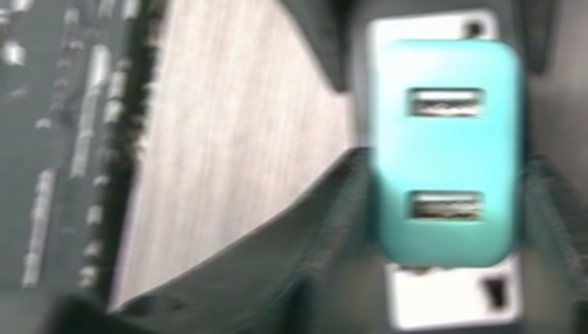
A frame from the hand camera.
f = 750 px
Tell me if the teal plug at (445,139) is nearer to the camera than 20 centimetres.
Yep
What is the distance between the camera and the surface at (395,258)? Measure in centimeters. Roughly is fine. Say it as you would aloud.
Thirteen centimetres
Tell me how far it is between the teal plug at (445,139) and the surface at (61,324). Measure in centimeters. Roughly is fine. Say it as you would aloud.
Nine centimetres
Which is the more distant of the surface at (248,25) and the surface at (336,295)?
The surface at (248,25)
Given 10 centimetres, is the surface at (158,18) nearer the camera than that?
Nope
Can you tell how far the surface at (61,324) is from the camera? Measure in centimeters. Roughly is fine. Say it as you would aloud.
Four centimetres
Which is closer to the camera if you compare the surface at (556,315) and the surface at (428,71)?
The surface at (556,315)
